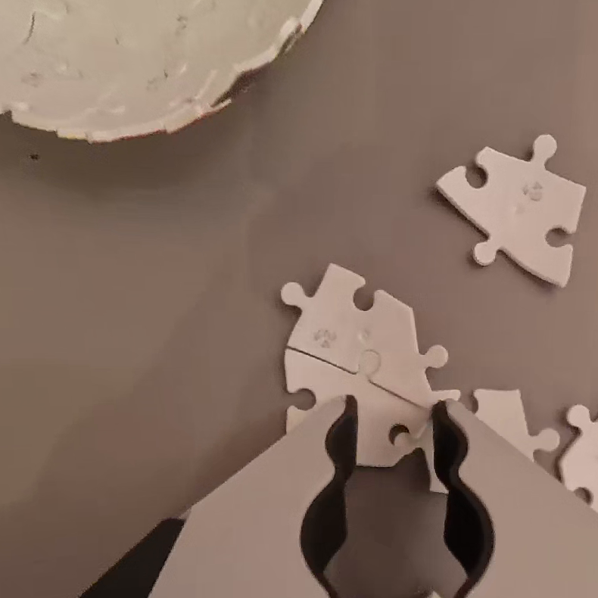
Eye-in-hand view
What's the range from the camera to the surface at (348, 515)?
Roughly 14.8 centimetres.

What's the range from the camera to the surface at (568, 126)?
Roughly 16.3 centimetres.

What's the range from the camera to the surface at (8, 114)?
Roughly 18.7 centimetres.

